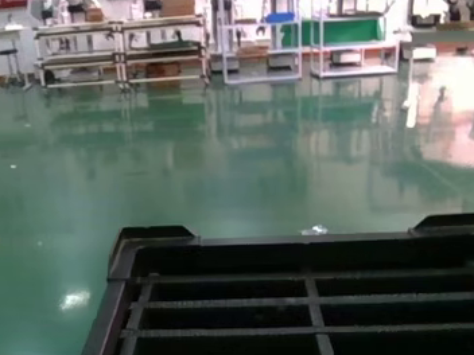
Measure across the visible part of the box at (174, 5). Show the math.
True size ≈ 35.4 cm
Endpoints: (162, 6), (195, 4)
Size in the image = sqrt((195 - 162)^2 + (6 - 4)^2) = 33 px
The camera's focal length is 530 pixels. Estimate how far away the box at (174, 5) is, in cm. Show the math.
Distance from the camera = focal length * true size / size in the image = 530 * 35.4 / 33 = 568.5 cm
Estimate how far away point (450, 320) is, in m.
0.401
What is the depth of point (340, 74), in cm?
569.3
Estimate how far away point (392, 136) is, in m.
3.773
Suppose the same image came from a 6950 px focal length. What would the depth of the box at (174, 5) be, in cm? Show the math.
Distance from the camera = focal length * true size / size in the image = 6950 * 35.4 / 33 = 7455.5 cm
